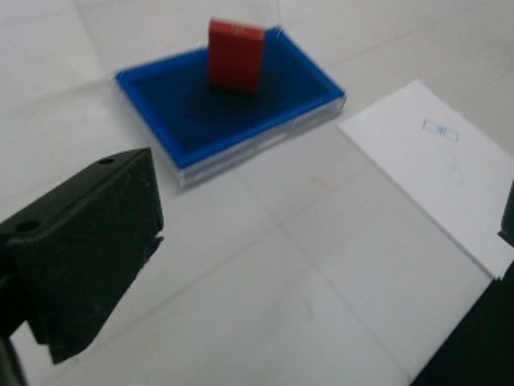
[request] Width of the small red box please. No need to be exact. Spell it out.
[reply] thirty-one millimetres
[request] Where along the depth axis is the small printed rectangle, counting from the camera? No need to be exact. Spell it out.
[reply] two hundred eighty-three millimetres
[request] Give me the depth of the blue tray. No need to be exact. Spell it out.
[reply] two hundred seventeen millimetres
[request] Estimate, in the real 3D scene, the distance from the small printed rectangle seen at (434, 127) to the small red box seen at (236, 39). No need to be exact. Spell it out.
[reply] one hundred sixty-nine millimetres
